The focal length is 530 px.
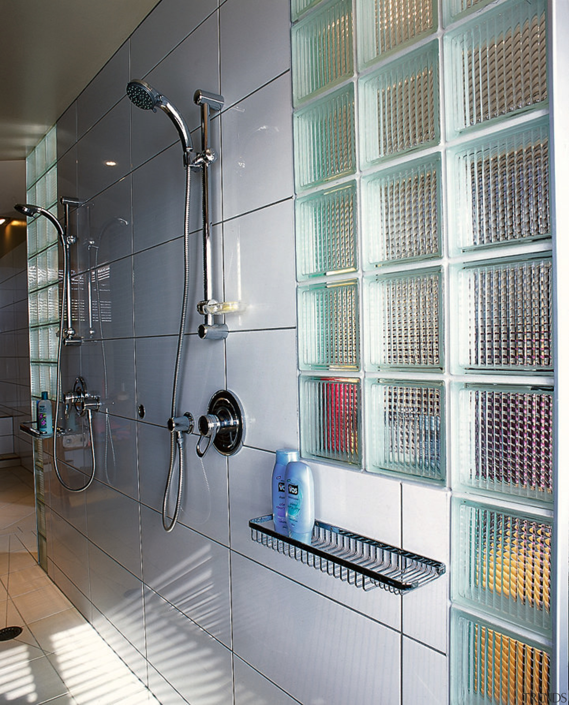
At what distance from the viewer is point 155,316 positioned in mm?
1840

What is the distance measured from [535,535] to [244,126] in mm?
1156

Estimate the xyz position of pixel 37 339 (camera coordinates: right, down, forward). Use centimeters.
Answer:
(-140, -7, 302)

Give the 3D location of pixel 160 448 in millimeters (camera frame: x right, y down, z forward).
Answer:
(-426, 331, 1833)

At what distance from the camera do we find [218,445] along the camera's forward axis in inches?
60.4

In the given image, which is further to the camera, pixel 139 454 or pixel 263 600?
pixel 139 454

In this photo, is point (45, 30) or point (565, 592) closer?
point (565, 592)

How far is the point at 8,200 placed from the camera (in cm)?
418

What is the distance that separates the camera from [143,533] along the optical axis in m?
1.98

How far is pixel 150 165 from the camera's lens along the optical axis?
182cm

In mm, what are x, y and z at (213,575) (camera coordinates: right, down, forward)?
(-211, 668, 1595)

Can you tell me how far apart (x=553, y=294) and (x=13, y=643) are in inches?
101

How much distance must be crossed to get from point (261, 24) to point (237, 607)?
154 cm

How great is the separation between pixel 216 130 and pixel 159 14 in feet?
1.89

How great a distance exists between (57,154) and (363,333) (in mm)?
2231

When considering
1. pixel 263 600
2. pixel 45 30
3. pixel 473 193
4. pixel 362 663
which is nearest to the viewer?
pixel 473 193

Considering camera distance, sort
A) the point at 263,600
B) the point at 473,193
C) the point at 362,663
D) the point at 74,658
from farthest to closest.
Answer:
the point at 74,658
the point at 263,600
the point at 362,663
the point at 473,193

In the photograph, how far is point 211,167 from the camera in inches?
60.6

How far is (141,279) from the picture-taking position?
1918 millimetres

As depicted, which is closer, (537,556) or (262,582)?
(537,556)

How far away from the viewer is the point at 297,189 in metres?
1.23

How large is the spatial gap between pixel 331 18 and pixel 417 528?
1.07 m

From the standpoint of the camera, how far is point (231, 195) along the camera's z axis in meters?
1.45
